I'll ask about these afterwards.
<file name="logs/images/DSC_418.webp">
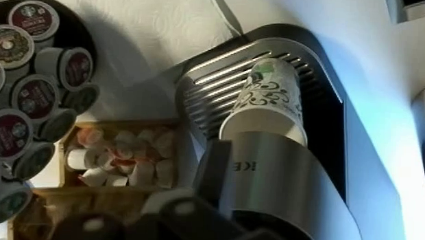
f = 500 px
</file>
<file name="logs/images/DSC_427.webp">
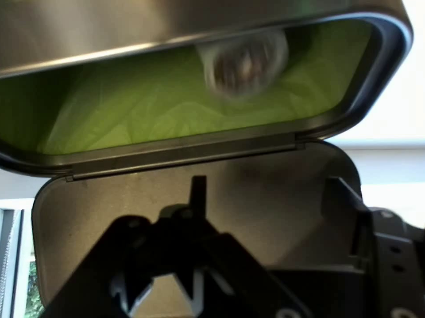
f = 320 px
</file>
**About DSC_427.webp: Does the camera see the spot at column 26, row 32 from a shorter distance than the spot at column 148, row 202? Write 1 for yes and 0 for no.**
1

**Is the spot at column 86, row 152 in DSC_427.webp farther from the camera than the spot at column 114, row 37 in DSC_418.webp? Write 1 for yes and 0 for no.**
0

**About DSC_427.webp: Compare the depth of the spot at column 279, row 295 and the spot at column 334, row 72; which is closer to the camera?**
the spot at column 279, row 295

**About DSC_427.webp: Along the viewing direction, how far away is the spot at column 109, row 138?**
23.7 cm

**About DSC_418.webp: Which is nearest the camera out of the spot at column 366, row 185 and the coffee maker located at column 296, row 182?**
the coffee maker located at column 296, row 182

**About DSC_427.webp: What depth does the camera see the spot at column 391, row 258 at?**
9.2 cm

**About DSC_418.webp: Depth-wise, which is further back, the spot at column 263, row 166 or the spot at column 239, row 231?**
the spot at column 263, row 166

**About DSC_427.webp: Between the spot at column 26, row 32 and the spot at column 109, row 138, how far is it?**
10.5 cm

